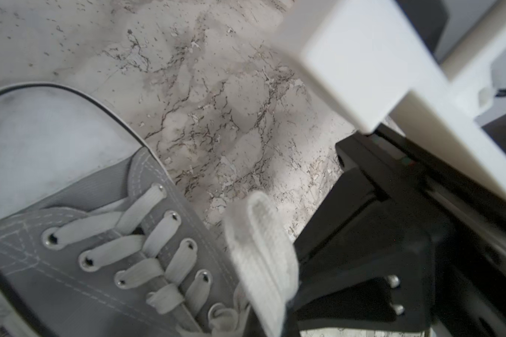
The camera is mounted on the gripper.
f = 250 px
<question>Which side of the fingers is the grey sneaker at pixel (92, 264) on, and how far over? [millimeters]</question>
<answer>78 left</answer>
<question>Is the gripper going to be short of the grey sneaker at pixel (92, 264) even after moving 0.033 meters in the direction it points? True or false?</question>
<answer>false</answer>
